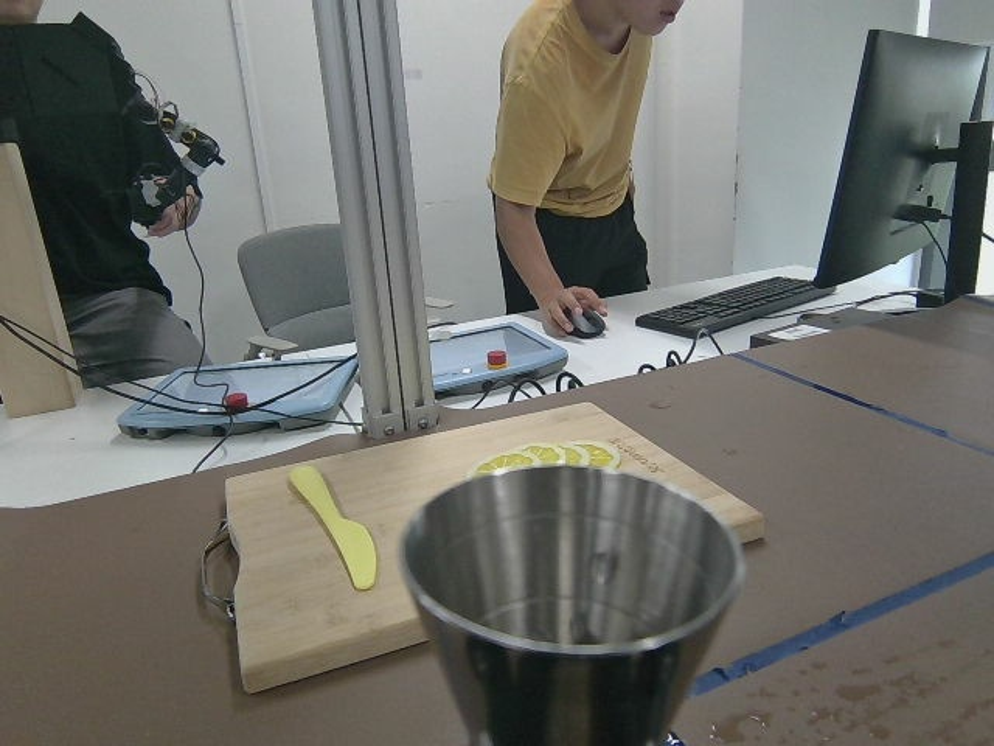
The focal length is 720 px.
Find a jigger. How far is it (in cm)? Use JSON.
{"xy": [575, 589], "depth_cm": 13.9}
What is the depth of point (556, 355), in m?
1.119
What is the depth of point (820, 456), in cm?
58.5
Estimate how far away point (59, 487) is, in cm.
85.9
